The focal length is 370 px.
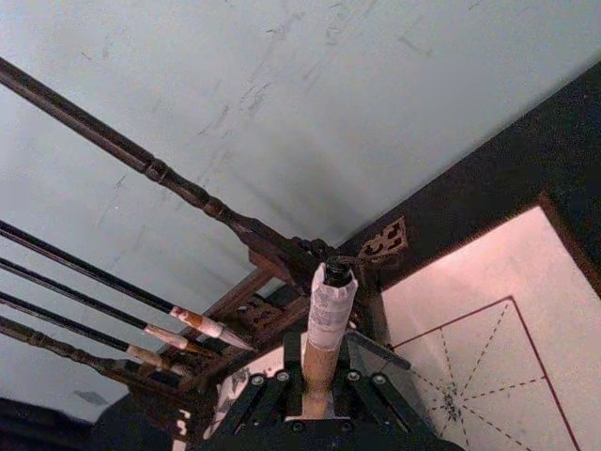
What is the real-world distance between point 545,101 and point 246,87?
23.5 cm

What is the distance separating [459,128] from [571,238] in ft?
0.454

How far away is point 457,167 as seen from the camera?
1.067 ft

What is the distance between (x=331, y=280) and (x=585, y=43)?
283 millimetres

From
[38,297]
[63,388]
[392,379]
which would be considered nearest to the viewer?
[392,379]

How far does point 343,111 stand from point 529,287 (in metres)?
0.189

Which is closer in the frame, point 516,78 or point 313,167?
point 516,78

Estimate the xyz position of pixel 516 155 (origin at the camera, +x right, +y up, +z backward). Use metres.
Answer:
(0.166, 0.054, -0.280)

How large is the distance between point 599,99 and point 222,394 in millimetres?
452

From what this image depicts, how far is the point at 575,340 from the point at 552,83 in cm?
20.1

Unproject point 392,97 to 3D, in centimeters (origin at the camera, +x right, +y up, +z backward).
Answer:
(7.6, 10.4, -29.8)

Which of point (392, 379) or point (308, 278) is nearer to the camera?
point (392, 379)

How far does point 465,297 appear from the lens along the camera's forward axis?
24.7cm

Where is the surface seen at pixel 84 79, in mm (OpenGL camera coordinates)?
(-175, 120, -300)

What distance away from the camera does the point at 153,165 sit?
0.709 feet

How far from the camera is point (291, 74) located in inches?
11.40

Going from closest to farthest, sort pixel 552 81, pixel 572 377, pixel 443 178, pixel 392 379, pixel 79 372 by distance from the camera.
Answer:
pixel 572 377 → pixel 392 379 → pixel 552 81 → pixel 443 178 → pixel 79 372

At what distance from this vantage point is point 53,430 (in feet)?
2.748

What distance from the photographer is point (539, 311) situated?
206 mm

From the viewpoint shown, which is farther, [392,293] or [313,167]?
[313,167]

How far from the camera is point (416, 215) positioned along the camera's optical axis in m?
0.334

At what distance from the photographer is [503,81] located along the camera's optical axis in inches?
11.17

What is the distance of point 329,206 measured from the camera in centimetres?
38.1
